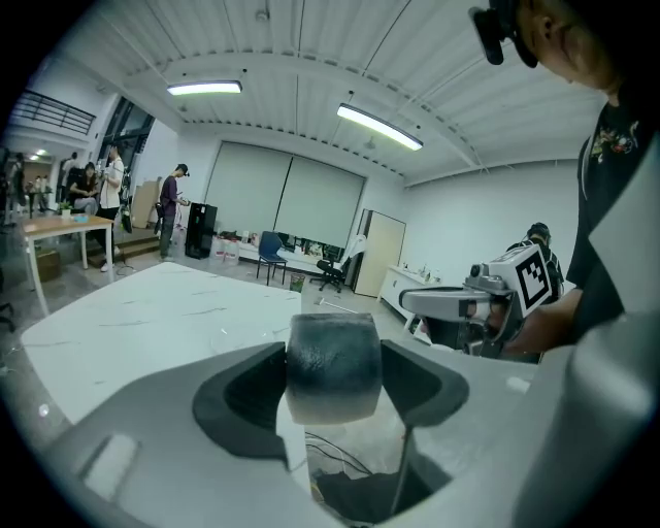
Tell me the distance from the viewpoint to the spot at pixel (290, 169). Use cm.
Roughly 313.0 cm from the viewpoint.
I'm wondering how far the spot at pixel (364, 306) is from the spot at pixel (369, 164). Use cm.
The distance is about 310.9 cm.
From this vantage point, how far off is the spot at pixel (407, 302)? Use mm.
Depth: 183 mm.
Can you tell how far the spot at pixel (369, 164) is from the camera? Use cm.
About 316.6 cm from the camera.
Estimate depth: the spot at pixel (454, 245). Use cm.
Maybe 209.2 cm.
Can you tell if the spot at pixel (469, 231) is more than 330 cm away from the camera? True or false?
false
